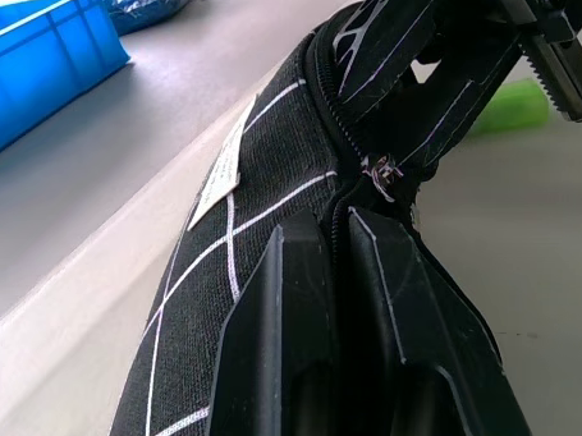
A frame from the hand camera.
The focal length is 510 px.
Say the depth of the surface at (79, 163). Reply in plain English.
Answer: The surface at (79, 163) sits 35.1 cm from the camera.
Guess how far the surface at (344, 192) is from the lens. Reply in plain English.
Answer: Seen from the camera, the surface at (344, 192) lies at a depth of 11.3 cm.
the camera and the surface at (100, 367) less than 14 cm apart? (yes/no)
Answer: no
depth from camera for the surface at (578, 297)
Reply in plain English.
Answer: Along the camera's viewing axis, the surface at (578, 297) is 16.7 cm out.
